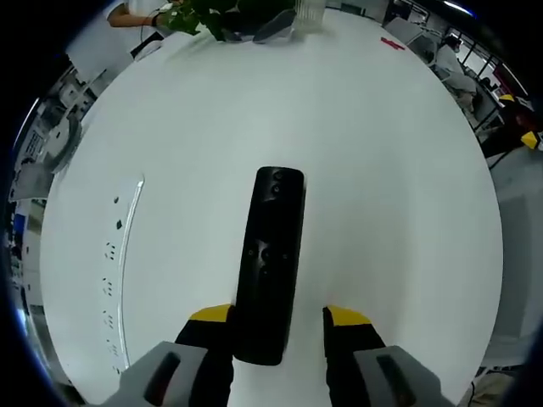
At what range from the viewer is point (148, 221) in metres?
0.145

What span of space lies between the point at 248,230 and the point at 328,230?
6.5 centimetres

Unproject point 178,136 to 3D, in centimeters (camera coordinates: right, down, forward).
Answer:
(-12.1, -9.5, 17.0)

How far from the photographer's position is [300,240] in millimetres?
136

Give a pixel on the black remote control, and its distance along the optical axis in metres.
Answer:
(270, 263), 0.113 metres

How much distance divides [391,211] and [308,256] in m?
0.091

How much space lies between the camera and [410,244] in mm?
138

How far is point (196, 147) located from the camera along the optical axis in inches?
6.49

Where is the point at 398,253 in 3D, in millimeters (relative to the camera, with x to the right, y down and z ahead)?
(107, 33, 136)

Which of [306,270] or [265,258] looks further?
[306,270]

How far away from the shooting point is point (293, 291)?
11.3 cm

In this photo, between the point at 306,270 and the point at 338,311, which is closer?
the point at 338,311

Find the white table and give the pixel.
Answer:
[382, 170]

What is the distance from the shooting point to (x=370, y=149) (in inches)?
6.45

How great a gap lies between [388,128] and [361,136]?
0.166 feet

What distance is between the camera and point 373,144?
6.53 inches

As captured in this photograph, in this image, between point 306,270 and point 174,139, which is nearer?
point 306,270

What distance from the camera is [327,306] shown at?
127 millimetres

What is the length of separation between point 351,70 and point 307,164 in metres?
0.228
